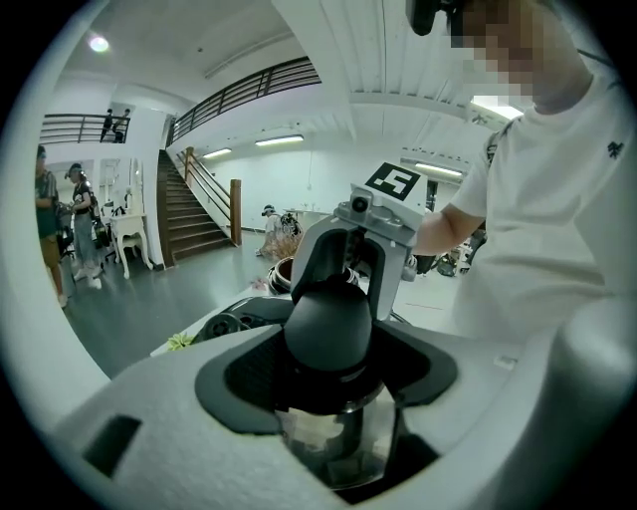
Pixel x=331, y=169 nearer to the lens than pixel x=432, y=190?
Yes
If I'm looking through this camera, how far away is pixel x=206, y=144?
Roughly 10.4 feet
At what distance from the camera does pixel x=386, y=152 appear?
Roughly 8.8 feet
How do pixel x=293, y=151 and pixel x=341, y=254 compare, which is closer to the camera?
Pixel x=341, y=254
